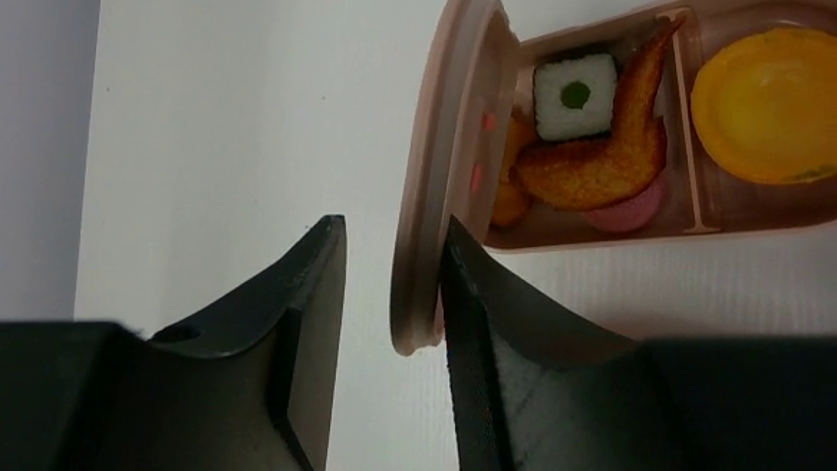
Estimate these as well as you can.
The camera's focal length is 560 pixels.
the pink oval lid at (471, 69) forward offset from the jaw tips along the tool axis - 2 cm
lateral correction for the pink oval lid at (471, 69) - right
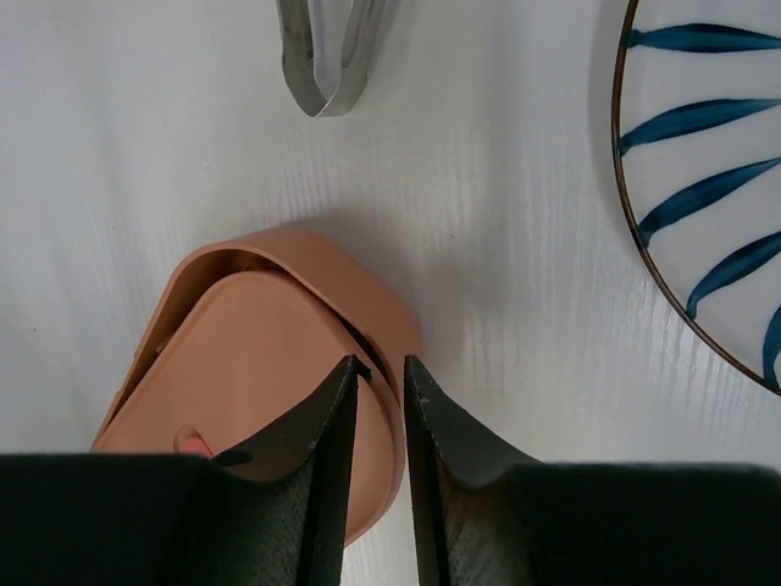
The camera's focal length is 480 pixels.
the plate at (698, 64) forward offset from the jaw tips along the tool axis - 6 cm
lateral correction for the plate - right
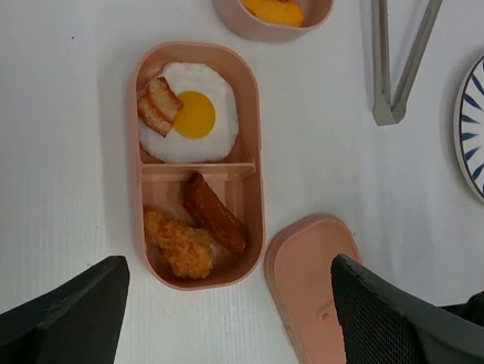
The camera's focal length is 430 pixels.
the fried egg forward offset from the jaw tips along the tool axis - 20 cm
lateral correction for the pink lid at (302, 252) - right
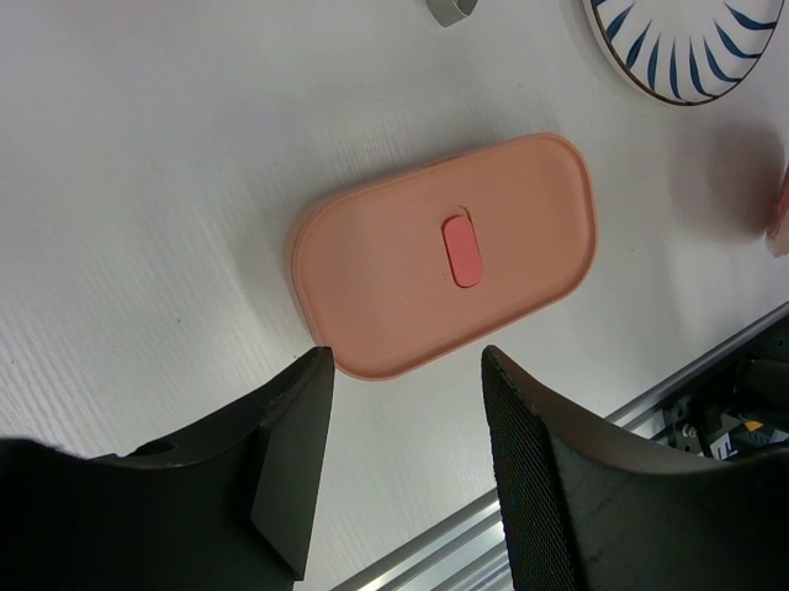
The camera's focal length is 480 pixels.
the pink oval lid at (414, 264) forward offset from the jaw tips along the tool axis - 10 cm
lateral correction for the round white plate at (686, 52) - right
